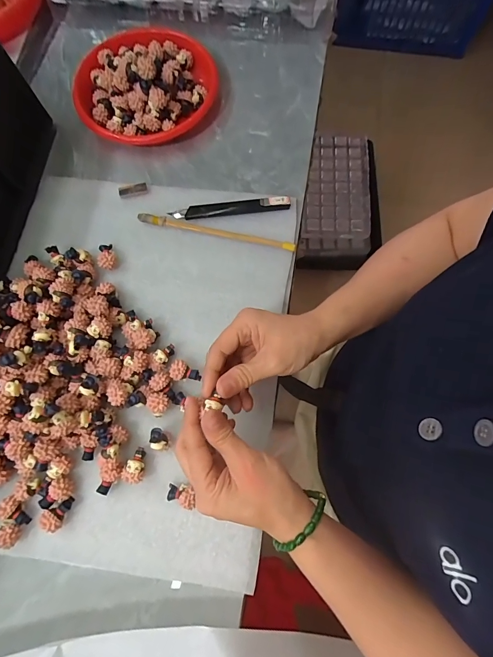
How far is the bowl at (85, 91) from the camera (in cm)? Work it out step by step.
Edges: (72, 86), (219, 86)
Real size across the view ≈ 18.5 cm
Size in pixels = 219 − 72 = 147 px
Focal length ≈ 340 px
Depth = focal length × real size ÷ size in pixels = 340 × 18.5 ÷ 147 = 42.8 cm
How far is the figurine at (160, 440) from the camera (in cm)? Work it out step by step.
Edges: (158, 427), (158, 450)
Real size across the view ≈ 2.1 cm
Size in pixels = 450 − 427 = 23 px
Depth = focal length × real size ÷ size in pixels = 340 × 2.1 ÷ 23 = 31.0 cm
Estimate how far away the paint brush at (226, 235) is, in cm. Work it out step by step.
Edges: (137, 216), (295, 247)
Real size across the view ≈ 18.4 cm
Size in pixels = √((295 − 137)² + (247 − 216)²) = 161 px
Depth = focal length × real size ÷ size in pixels = 340 × 18.4 ÷ 161 = 38.9 cm
